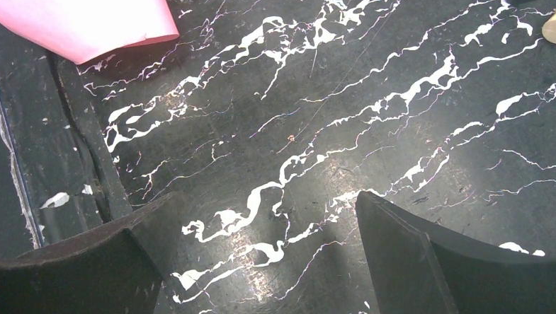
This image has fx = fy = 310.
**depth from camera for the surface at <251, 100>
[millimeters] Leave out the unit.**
296

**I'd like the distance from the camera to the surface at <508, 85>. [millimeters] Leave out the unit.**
270

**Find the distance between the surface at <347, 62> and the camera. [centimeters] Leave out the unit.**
29.3

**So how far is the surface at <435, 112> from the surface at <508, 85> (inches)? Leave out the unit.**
2.6

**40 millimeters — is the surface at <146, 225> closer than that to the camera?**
no

